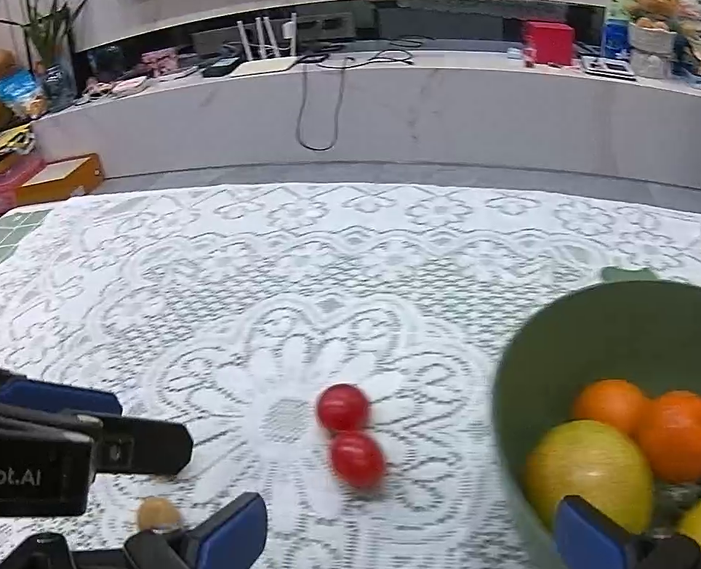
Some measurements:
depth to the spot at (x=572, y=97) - 54.3 inches.
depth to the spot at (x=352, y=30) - 66.3 inches.
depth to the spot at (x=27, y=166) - 73.9 inches.
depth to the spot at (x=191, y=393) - 13.8 inches.
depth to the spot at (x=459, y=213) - 20.1 inches.
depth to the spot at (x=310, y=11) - 65.4 inches.
